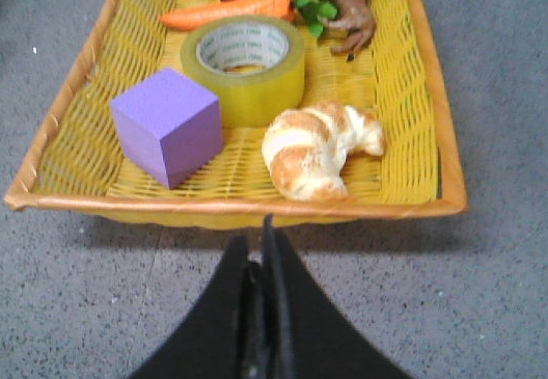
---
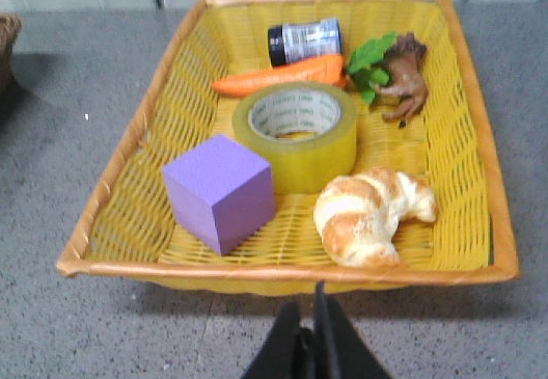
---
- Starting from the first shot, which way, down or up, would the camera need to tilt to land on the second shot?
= up
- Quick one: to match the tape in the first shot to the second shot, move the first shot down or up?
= down
